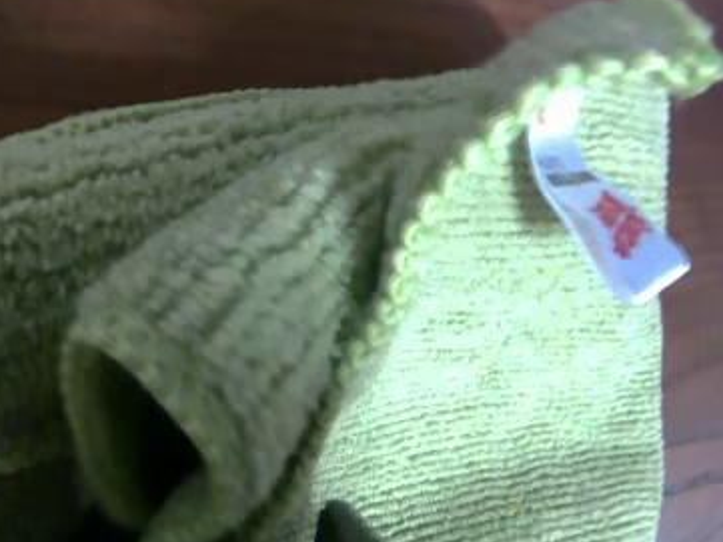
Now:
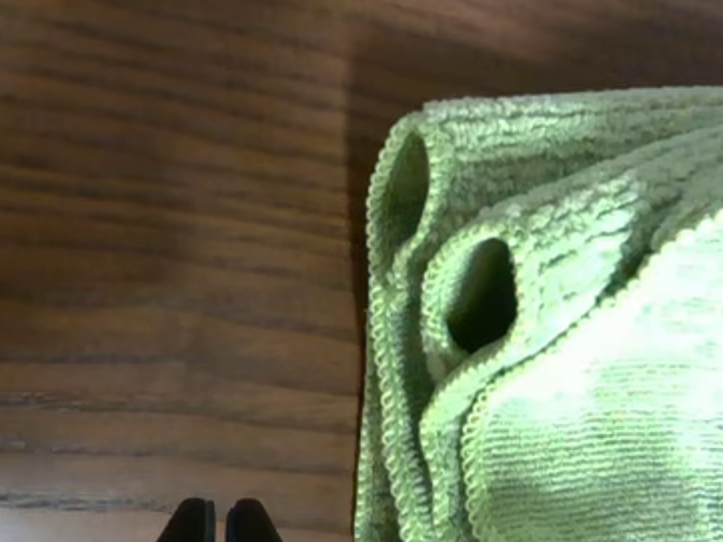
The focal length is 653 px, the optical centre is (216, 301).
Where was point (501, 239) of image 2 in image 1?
moved
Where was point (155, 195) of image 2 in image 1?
out of view
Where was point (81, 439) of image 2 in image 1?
out of view
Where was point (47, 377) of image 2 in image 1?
out of view
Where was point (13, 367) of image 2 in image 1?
out of view
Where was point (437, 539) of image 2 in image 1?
out of view
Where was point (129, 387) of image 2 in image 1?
out of view
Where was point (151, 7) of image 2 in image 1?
out of view
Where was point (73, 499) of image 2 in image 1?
out of view
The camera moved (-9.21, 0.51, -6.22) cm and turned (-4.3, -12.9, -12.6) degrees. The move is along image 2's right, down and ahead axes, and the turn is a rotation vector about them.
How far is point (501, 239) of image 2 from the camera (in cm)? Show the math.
Match in image 1: it moved, so can't triangulate
Depth ≈ 11.7 cm
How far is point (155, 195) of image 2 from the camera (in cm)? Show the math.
Match in image 1: out of view, so can't triangulate
Depth ≈ 13.2 cm
